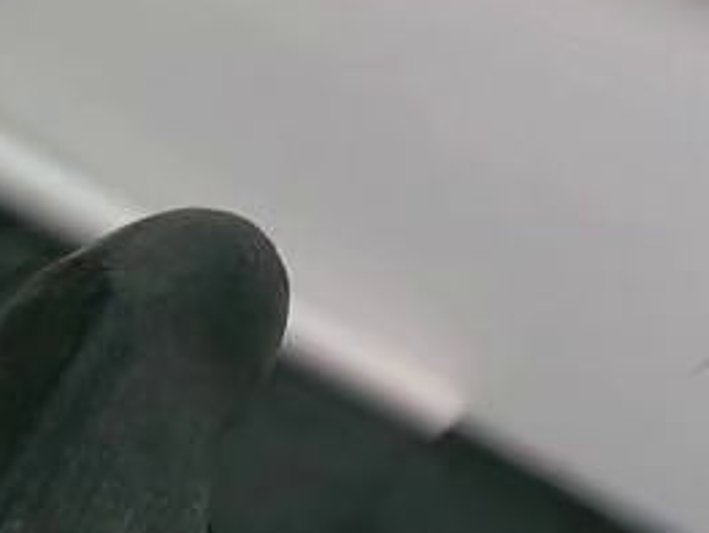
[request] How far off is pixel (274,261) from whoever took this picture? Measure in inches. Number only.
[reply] 4.2
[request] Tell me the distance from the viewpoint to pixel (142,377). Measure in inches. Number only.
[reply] 3.0
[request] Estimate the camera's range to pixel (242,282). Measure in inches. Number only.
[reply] 3.7
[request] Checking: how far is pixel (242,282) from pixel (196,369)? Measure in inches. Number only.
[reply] 0.5
